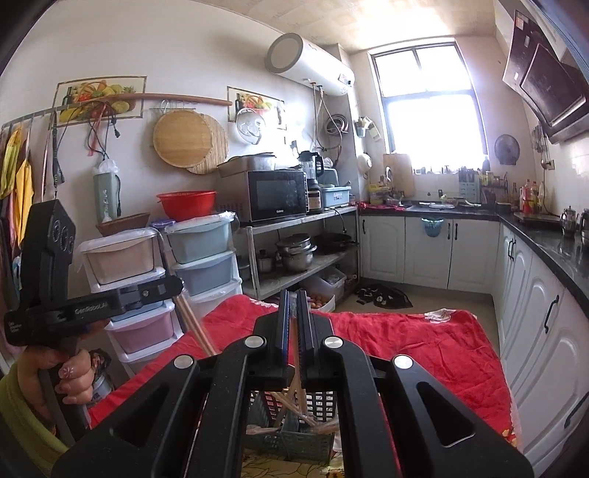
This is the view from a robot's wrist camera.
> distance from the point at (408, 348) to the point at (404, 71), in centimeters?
281.5
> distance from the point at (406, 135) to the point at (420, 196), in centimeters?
69.9
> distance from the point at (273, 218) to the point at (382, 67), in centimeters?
244.4
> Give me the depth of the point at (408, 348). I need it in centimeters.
41.4
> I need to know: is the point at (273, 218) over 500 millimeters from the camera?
yes
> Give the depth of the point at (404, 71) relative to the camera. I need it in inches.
71.1
